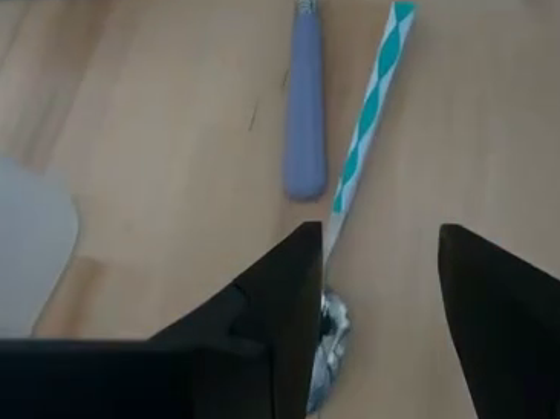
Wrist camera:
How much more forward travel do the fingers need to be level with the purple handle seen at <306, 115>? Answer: 4.4 in
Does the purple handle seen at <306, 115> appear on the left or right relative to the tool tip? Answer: Left
